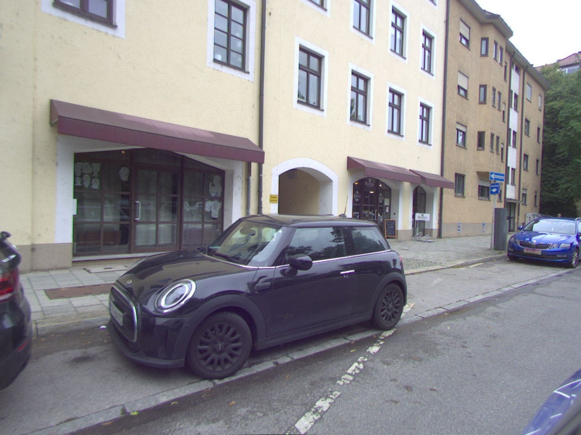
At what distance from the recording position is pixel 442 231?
19.1 metres

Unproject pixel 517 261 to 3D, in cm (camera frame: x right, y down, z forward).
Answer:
(709, 133, 1157)

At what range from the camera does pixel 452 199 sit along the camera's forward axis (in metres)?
20.0

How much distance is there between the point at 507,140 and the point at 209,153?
24.9 meters

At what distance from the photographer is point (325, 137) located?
12.6 meters

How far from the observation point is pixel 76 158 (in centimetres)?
758

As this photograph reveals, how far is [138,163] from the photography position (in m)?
8.51

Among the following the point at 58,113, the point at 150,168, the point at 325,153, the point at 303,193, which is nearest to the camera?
the point at 58,113

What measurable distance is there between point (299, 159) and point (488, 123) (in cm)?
1633

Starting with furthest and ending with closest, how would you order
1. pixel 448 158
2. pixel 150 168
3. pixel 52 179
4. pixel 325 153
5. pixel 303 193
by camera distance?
pixel 448 158 > pixel 303 193 > pixel 325 153 > pixel 150 168 > pixel 52 179

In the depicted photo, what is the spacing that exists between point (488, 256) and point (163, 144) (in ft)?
34.0

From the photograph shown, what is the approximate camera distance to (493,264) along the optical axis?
11081 mm

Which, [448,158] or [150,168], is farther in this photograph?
[448,158]

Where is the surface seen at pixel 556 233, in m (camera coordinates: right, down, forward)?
(8.19, 0.48, 11.48)

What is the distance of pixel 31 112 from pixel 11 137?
23.4 inches

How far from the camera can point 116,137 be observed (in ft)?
23.0

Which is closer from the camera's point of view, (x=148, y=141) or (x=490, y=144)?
(x=148, y=141)

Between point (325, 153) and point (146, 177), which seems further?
point (325, 153)

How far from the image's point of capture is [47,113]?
6.84 metres

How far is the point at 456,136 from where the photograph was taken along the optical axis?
20.1 m

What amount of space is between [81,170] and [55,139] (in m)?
0.90

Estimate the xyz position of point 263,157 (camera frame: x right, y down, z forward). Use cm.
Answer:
(-81, -173, 1071)

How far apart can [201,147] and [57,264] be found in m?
3.81
